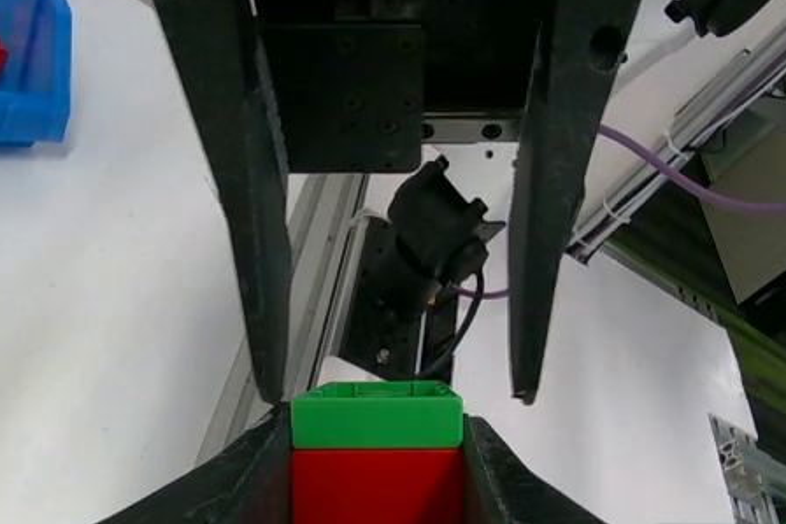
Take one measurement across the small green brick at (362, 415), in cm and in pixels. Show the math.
Actual size ≈ 3.2 cm
Opposite edges: (292, 415), (462, 415)
Apparent size = 462 - 292 = 170 px
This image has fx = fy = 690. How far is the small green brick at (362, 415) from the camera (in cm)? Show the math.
Depth = focal length · actual size / apparent size = 690 · 3.2 / 170 = 13.0 cm
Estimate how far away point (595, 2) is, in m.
0.137
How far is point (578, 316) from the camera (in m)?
0.836
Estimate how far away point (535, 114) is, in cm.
15.1
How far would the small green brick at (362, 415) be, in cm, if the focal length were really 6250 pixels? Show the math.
Depth = focal length · actual size / apparent size = 6250 · 3.2 / 170 = 117.6 cm
